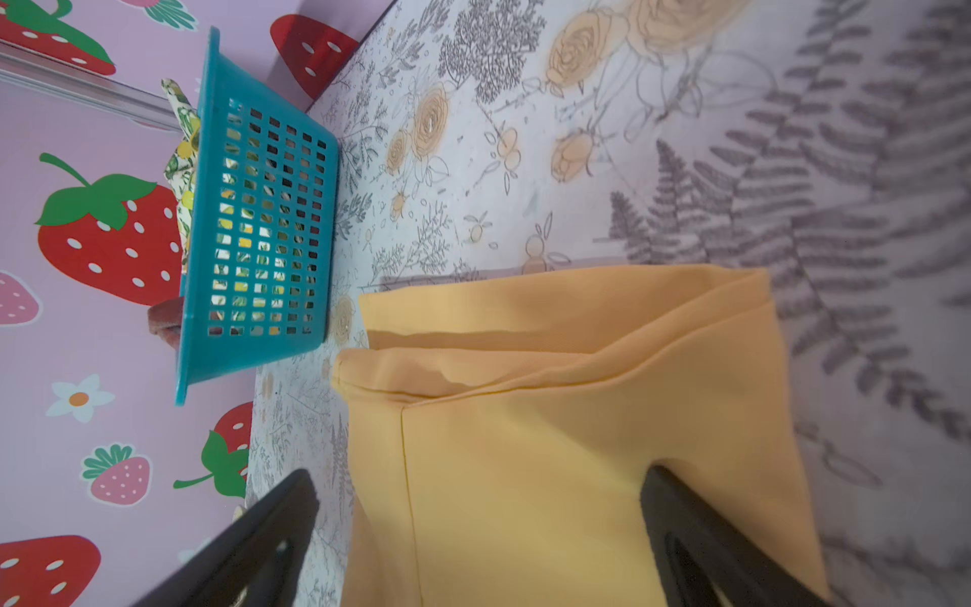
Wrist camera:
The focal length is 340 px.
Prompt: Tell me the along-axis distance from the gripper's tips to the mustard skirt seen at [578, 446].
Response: 0.017 m

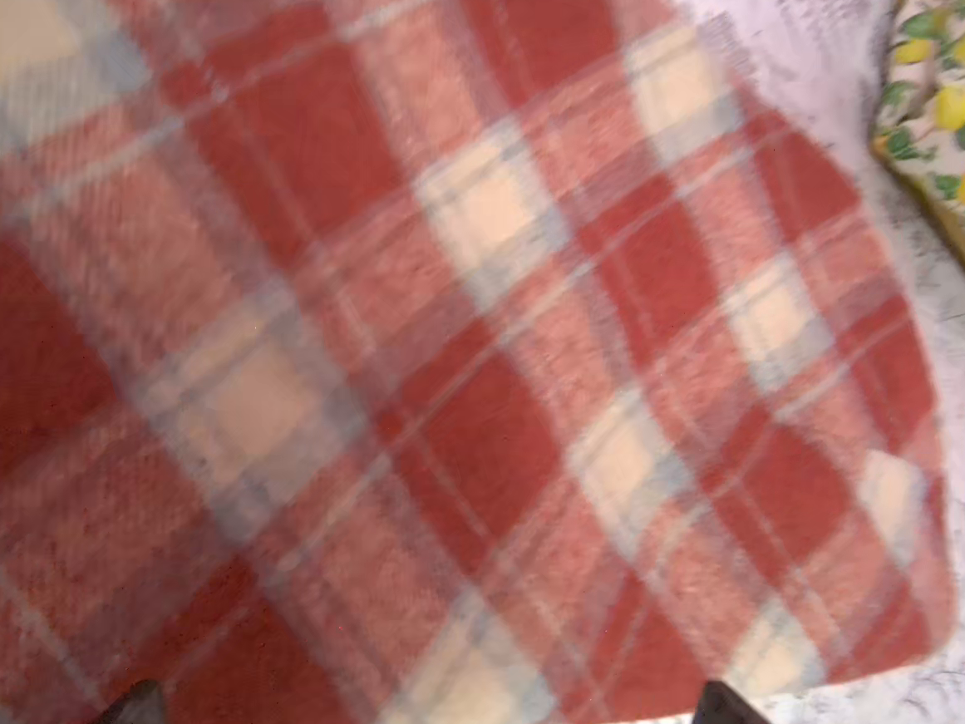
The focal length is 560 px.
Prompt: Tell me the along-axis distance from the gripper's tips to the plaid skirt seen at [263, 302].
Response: 0.069 m

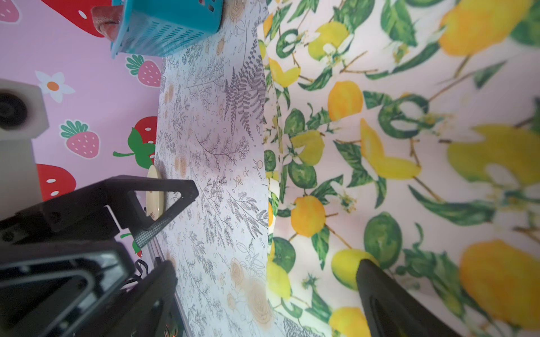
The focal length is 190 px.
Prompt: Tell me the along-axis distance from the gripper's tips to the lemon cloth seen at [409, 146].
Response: 0.015 m

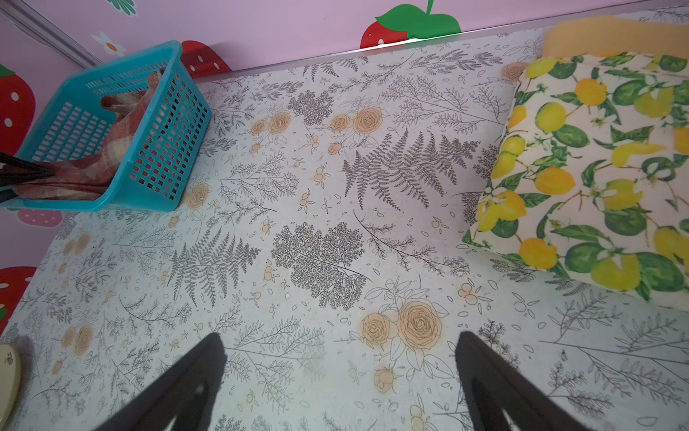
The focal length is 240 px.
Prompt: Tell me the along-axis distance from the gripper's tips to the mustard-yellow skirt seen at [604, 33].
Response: 0.220 m

